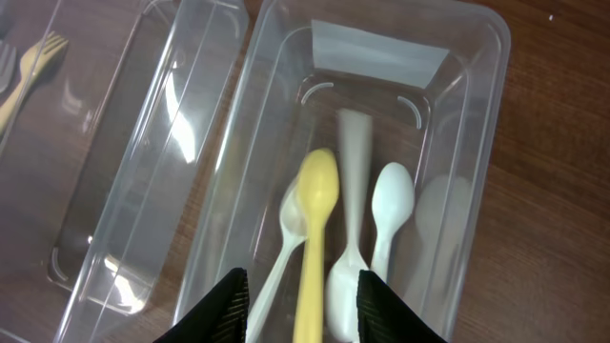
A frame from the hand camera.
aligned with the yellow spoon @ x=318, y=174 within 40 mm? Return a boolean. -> True
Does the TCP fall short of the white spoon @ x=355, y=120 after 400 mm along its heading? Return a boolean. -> False
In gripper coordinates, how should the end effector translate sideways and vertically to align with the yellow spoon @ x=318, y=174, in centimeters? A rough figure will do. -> The gripper should go 1 cm to the right and 3 cm down.
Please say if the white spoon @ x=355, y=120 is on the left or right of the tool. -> Should be right.
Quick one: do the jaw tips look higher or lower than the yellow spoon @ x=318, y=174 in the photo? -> In the photo, the jaw tips appear lower than the yellow spoon @ x=318, y=174.
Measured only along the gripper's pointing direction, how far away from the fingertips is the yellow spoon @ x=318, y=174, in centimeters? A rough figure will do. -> 14 cm along the approach axis.
